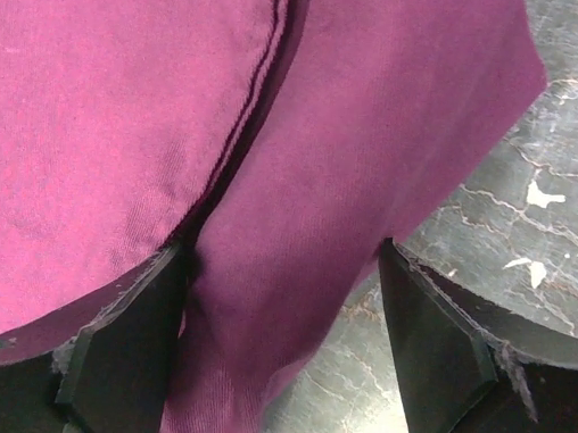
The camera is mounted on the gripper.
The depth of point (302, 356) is 15.2 cm.
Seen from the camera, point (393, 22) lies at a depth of 12.4 cm.
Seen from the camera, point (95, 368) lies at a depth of 8.1 cm.
